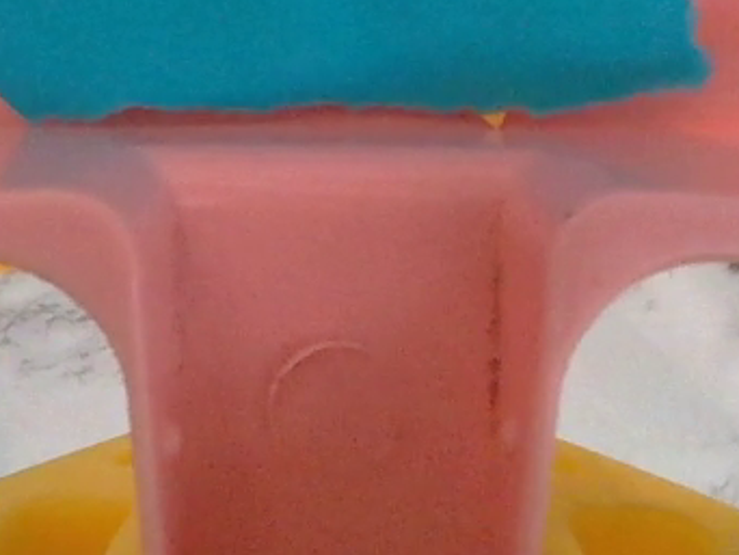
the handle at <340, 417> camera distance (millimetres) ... 55
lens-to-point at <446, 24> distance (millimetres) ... 72
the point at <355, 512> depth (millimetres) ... 57
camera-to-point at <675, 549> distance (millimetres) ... 71
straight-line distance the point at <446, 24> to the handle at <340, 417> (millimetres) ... 36
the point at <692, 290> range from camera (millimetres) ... 429
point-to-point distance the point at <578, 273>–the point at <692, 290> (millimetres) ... 408
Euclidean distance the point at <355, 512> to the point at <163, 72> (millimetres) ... 40
